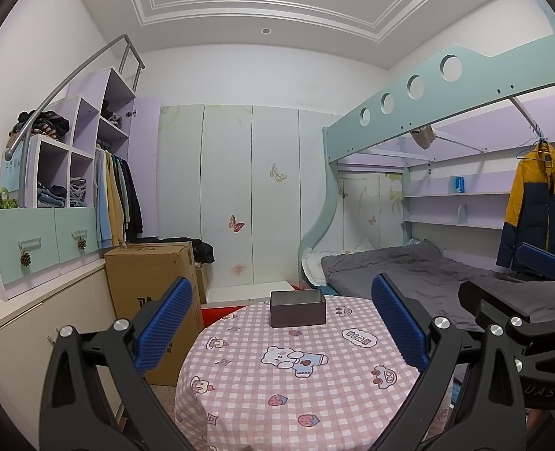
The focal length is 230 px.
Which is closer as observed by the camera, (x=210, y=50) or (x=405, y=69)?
(x=210, y=50)

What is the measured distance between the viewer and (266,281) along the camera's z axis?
5.899 ft

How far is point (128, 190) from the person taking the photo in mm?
1282

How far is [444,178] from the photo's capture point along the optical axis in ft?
5.00

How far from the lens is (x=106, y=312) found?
0.83m

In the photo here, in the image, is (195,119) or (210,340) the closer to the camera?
(210,340)

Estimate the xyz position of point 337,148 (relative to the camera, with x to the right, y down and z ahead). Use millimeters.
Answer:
(456, -580, 1601)

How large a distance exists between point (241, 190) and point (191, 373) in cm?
146.7

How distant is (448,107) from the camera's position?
0.61m

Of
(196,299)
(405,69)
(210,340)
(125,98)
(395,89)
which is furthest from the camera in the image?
(405,69)

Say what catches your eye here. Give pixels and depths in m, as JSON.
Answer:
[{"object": "cardboard box", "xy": [152, 286], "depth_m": 0.932}, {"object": "pink checked cloth", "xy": [281, 389], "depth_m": 0.316}, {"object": "dark open-top box", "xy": [297, 308], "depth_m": 0.537}, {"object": "grey cover", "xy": [427, 272], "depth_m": 1.255}]

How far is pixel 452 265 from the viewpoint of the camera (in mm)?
1266

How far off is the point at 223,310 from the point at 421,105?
1594 millimetres

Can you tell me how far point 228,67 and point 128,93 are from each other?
90.1 cm

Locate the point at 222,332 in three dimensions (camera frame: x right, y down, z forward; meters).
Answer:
(-0.138, 0.269, 0.510)

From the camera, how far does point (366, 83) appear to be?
1.93m

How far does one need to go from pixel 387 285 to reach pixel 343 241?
1895 mm

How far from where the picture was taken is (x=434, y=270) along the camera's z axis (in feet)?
4.08
